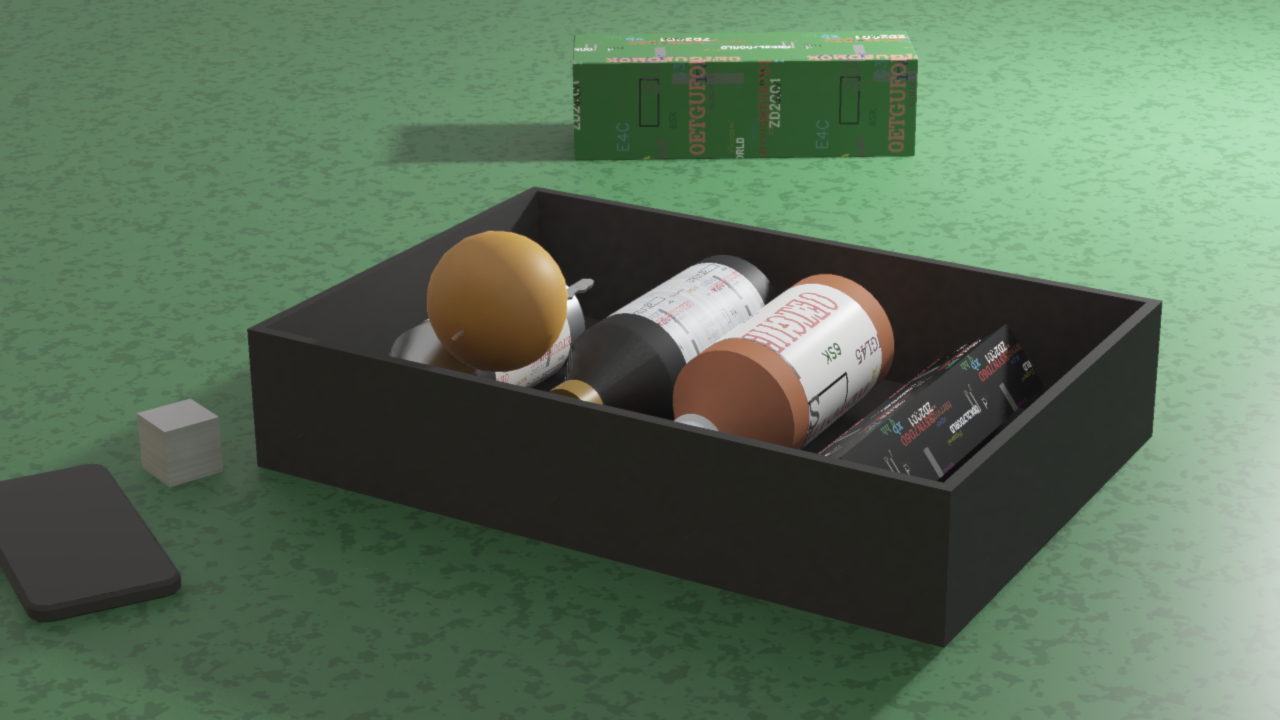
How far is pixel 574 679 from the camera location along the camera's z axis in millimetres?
1038

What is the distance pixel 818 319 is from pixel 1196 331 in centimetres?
29.4

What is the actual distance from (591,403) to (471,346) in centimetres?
10.3

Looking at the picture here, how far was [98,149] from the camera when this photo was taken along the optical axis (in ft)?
5.74

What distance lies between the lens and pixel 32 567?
112.2 centimetres

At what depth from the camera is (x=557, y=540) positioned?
1154 millimetres

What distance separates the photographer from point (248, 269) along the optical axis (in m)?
1.51

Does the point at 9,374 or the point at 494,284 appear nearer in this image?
the point at 494,284

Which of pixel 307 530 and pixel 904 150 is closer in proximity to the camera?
pixel 307 530

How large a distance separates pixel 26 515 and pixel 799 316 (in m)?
0.39

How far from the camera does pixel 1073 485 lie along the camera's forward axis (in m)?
1.17

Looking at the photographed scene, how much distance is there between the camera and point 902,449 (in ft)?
3.73

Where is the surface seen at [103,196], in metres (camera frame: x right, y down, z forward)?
(-0.362, -0.110, 1.649)

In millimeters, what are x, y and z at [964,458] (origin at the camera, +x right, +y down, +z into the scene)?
(164, 50, 1236)

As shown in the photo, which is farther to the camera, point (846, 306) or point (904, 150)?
point (904, 150)

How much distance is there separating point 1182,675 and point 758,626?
7.22 inches

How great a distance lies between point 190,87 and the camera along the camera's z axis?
189.6 cm
